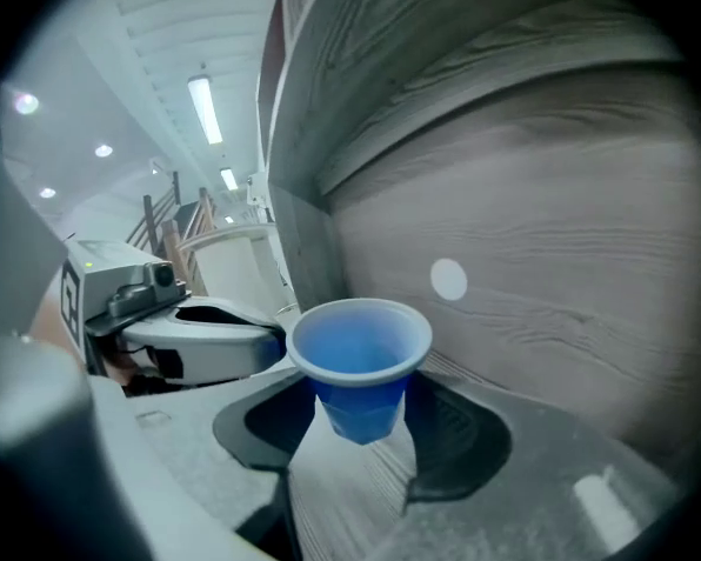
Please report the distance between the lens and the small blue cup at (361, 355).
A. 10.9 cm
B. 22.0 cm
A
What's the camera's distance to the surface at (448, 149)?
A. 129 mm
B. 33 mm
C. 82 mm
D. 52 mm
A
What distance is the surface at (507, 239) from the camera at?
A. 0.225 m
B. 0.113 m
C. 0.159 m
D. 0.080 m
B
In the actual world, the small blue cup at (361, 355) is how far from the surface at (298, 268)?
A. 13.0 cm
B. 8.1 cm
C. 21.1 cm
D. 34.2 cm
D
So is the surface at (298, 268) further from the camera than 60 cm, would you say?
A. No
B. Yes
A
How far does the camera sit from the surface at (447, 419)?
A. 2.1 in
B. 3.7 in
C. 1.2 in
A
